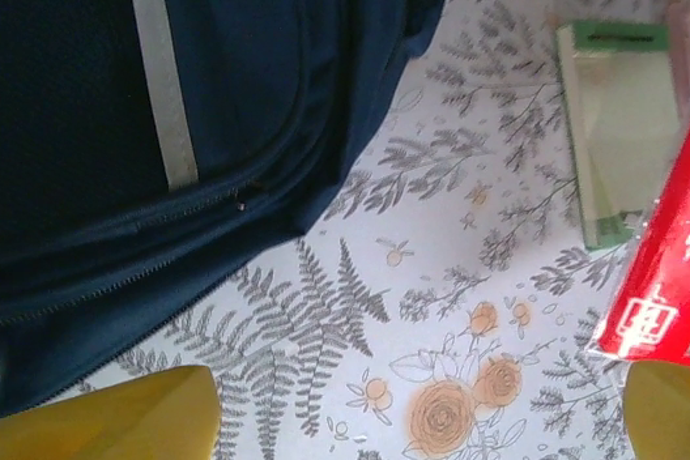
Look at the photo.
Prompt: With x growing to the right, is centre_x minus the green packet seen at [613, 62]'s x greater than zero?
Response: no

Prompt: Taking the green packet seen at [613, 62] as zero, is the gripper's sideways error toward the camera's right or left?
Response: left

